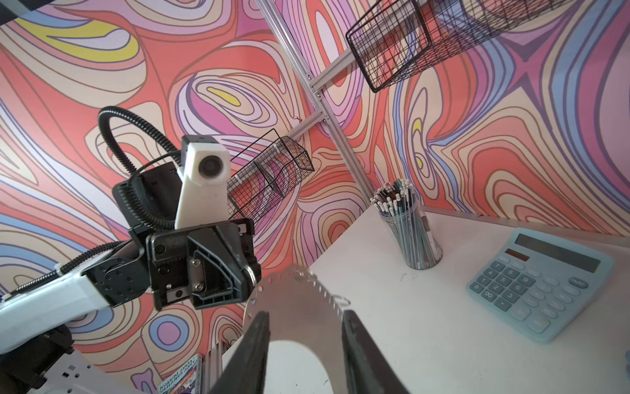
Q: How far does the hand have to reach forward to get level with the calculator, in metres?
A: 0.192
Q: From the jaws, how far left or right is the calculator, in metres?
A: 0.368 right
